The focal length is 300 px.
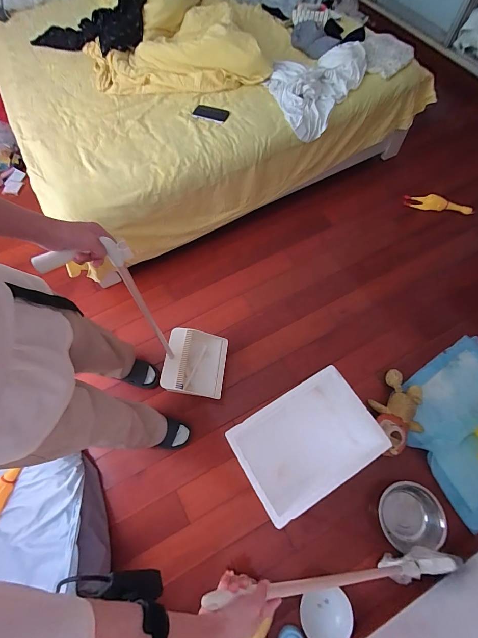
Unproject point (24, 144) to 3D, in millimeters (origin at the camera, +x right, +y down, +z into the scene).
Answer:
(-902, -734, 1268)

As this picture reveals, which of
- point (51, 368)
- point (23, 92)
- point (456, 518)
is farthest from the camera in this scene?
point (23, 92)

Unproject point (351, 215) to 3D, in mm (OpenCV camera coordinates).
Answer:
(607, -555, 1630)

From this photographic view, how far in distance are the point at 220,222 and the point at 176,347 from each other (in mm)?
648

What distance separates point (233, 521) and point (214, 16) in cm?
221.1

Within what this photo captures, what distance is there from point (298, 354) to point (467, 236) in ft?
3.74

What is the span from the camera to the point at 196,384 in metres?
1.20

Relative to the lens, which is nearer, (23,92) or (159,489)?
(159,489)

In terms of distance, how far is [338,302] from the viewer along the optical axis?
145.5cm

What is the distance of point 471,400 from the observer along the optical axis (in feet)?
4.00

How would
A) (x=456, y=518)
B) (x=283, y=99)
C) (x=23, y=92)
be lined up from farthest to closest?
(x=23, y=92)
(x=283, y=99)
(x=456, y=518)

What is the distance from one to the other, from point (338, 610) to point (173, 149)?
1700mm

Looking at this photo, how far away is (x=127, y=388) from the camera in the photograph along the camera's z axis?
49.05 inches

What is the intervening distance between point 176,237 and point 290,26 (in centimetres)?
129.6

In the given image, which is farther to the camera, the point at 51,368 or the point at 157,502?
the point at 157,502

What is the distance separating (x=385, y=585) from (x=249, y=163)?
62.85 inches

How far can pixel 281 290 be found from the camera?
4.899 ft

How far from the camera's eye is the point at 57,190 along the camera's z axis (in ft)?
3.77

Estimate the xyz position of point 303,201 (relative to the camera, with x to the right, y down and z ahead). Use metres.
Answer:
(0.365, -0.666, 1.709)

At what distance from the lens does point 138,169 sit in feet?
3.82

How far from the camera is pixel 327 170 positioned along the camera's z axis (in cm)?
161.3

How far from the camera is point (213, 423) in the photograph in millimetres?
1227

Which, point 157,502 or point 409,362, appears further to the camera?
point 409,362
